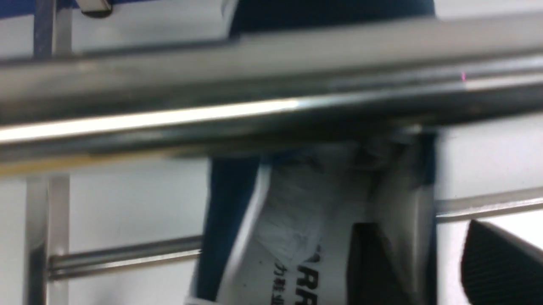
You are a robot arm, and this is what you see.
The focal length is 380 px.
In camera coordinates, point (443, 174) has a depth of two hundred forty-seven millimetres.
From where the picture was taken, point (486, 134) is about two hundred fifty-six millimetres away.
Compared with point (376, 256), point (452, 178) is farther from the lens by one hundred fifty-three millimetres.
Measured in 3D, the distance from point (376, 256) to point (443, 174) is one hundred seventy-five millimetres.
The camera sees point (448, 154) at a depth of two hundred fifty millimetres.
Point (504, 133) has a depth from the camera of two hundred fifty-seven millimetres.
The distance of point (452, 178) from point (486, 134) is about forty millimetres.
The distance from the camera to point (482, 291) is one hundred six millimetres.
